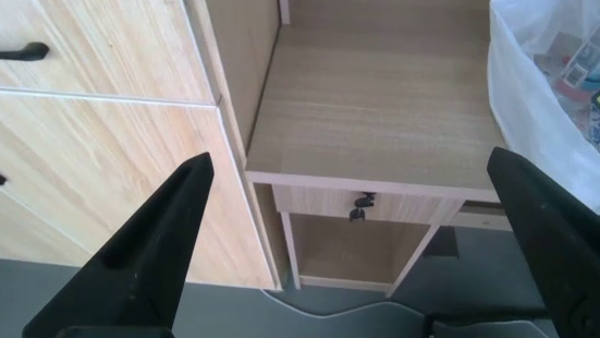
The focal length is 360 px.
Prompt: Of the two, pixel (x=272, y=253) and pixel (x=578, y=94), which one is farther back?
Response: pixel (x=272, y=253)

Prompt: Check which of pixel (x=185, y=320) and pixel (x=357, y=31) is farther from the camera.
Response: pixel (x=185, y=320)

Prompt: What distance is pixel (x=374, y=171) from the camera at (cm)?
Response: 47.7 cm

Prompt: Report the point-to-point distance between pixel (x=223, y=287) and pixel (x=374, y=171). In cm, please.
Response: 78.6 cm

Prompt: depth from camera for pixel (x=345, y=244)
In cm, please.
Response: 102.1 cm

